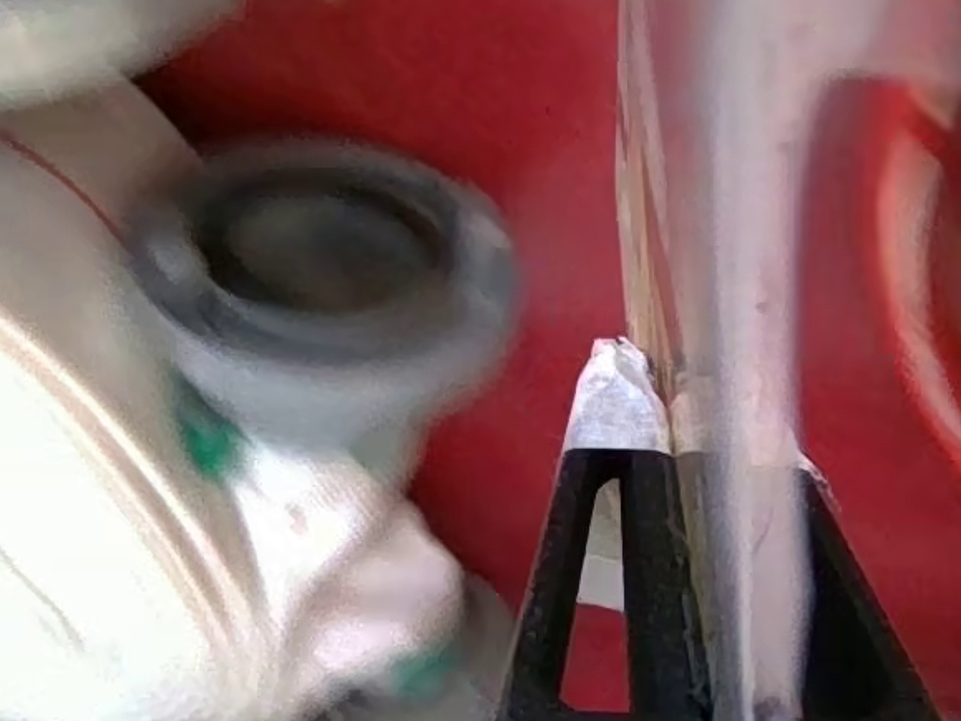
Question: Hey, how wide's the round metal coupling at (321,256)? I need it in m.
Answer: 0.099 m

